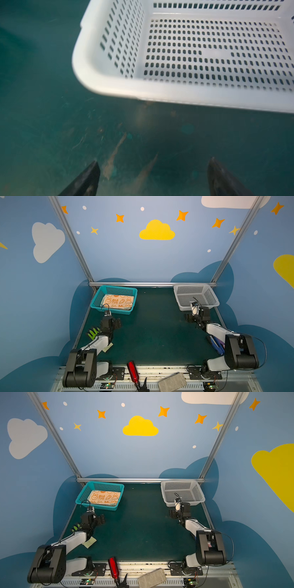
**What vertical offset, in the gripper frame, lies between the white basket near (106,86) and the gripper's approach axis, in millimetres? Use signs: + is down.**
-57

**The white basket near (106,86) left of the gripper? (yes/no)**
Yes.

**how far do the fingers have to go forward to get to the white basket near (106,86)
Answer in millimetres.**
21

